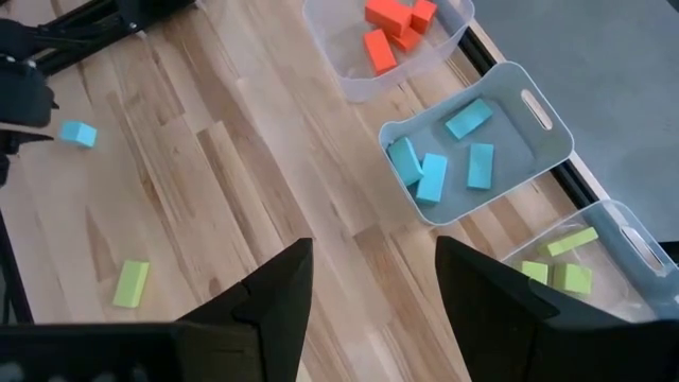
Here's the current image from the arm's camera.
1. If the light blue rectangular block @ (480, 178) stays put, which way does the green block @ (135, 268) go to reach it, right or left?
right
2. I'm trying to figure out the layout here. Is the light blue rectangular block @ (480, 178) on the left or the right of the light blue cube @ (79, 133) in the photo?
right
3. Is the green block @ (135, 268) narrow enough to fit between the fingers when they open to 2 in? Return a boolean.
true
4. Relative to the photo, should the green block @ (135, 268) be pushed down or up so it arrives at the light blue rectangular block @ (480, 178)?
up
5. From the green block @ (135, 268), which vertical direction in the image leads to the light blue cube @ (79, 133)? Say up or down.
up
